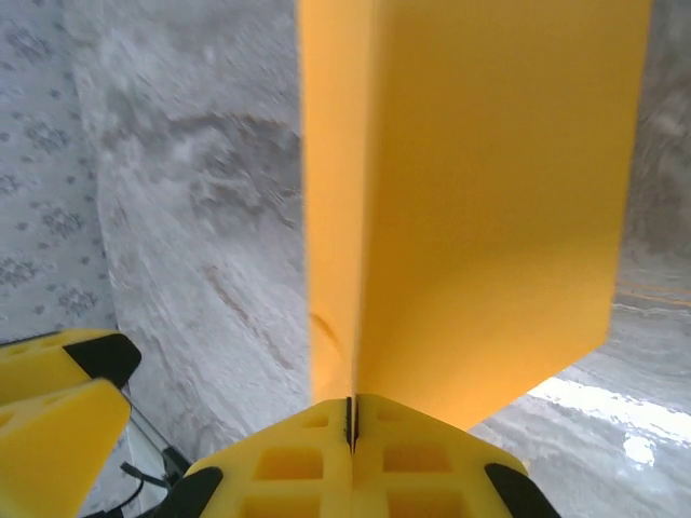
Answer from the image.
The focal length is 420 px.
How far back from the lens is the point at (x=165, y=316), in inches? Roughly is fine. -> 17 in
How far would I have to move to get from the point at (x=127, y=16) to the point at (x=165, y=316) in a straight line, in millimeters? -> 274 mm
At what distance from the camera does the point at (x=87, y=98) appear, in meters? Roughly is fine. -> 0.49 m
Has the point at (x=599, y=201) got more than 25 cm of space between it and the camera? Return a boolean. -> False
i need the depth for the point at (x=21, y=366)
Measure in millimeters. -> 160 mm
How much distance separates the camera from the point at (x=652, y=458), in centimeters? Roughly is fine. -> 12 cm
